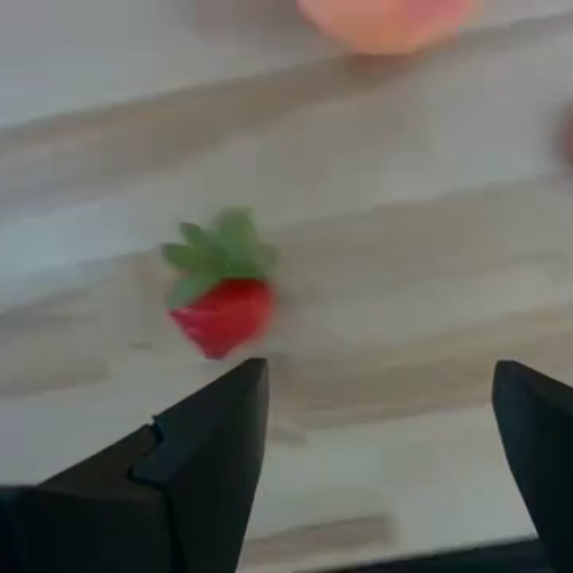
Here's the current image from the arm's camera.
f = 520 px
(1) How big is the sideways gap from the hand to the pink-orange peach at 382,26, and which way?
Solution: 0.2 centimeters right.
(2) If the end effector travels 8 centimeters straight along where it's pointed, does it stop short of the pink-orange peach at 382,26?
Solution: No.
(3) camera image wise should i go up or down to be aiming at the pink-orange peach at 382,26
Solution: Up.
